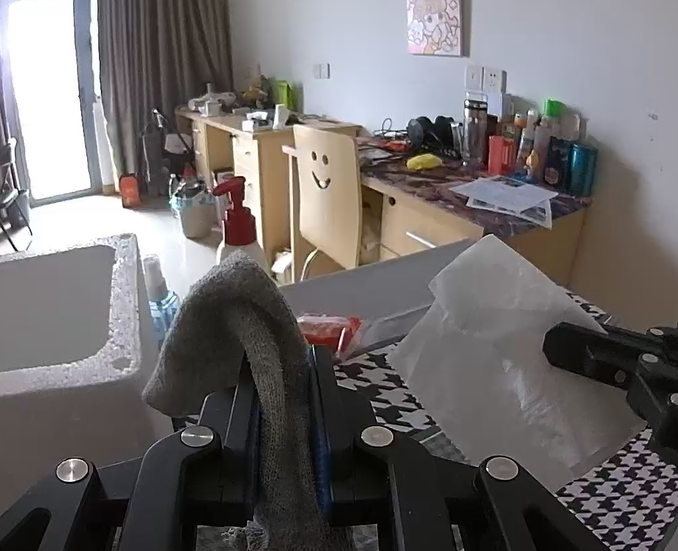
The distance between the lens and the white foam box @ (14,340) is 26.7 cm.
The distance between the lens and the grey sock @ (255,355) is 10.5 cm.
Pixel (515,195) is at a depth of 97.8 cm.
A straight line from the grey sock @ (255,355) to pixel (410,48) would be 174.7 cm long.
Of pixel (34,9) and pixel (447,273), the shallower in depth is pixel (447,273).
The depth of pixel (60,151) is 293.3 cm.
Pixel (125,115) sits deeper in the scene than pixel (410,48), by 146.5 cm.
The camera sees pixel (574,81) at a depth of 100.5 cm.
